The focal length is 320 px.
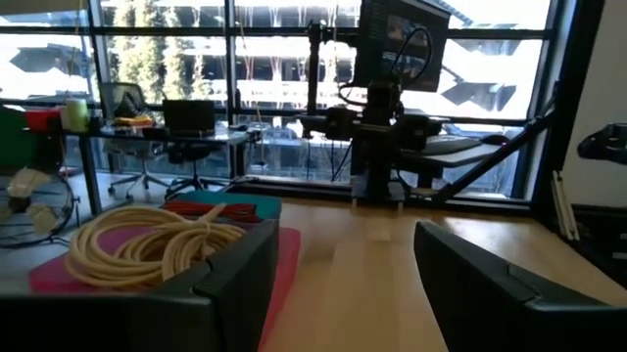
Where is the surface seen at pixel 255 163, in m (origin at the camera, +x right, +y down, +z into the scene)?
(-0.634, -0.163, 3.293)

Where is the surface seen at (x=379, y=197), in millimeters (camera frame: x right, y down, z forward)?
(148, 41, 743)

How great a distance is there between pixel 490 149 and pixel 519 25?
8.713 ft

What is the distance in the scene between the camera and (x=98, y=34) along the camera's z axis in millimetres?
3329

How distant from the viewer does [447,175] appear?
0.992 metres

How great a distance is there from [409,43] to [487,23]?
2367mm

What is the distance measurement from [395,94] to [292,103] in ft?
9.499

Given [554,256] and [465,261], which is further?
[554,256]

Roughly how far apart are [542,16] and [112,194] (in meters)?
4.550

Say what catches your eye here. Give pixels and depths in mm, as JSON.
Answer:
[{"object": "cream coil", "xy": [147, 243], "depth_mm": 404}]

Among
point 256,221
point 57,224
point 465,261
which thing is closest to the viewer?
point 465,261

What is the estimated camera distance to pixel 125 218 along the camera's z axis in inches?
16.06

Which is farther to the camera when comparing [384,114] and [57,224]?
[57,224]

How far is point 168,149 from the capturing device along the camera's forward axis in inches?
111.69

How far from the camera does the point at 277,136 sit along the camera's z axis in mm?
3452

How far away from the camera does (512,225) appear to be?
2.165ft

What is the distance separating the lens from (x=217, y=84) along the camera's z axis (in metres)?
3.393

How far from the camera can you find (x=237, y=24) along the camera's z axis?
323.5 cm
